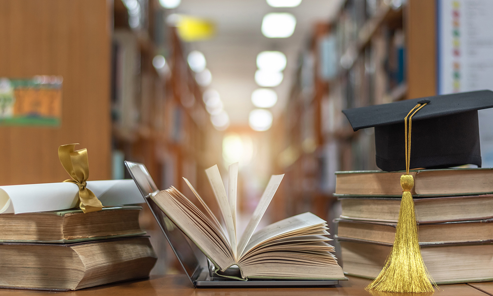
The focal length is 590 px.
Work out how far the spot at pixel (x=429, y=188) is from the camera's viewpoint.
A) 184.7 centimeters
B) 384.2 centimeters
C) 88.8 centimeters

C

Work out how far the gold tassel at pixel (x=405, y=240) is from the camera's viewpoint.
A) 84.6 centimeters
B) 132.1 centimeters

A

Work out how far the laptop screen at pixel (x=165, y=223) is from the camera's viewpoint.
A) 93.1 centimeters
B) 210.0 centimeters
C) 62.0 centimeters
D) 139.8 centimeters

A

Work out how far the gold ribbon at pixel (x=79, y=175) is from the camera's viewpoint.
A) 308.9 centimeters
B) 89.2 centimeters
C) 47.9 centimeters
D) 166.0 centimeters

B

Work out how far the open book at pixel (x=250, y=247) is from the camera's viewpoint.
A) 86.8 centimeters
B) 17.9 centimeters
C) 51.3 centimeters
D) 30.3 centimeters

A

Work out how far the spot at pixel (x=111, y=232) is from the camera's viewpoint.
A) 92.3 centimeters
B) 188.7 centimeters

A

